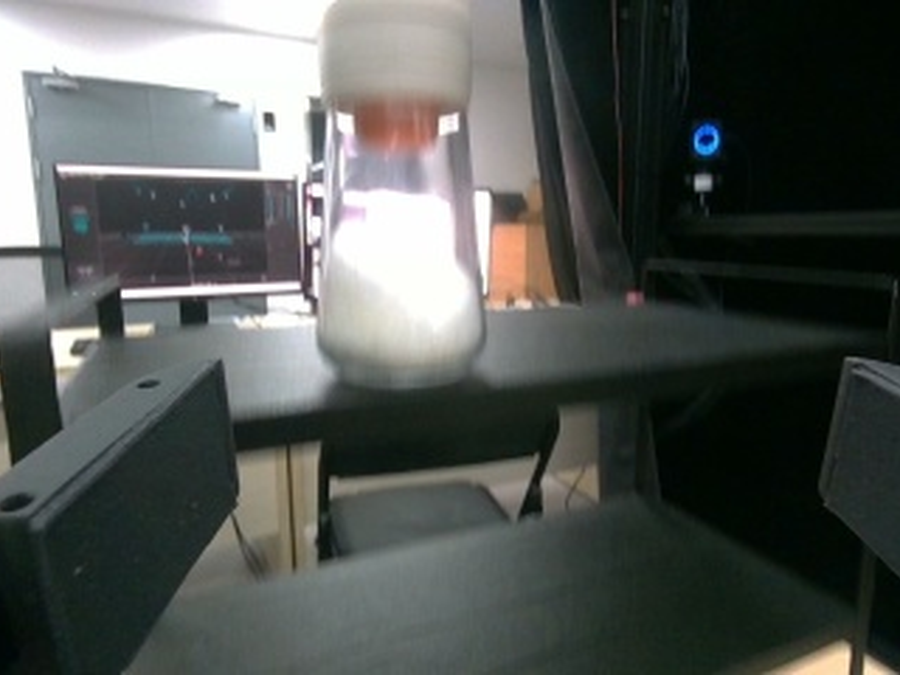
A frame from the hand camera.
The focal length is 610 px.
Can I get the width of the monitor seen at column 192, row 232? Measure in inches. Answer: That'd be about 13.4 in.
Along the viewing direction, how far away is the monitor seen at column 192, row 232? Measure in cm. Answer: About 166.6 cm.
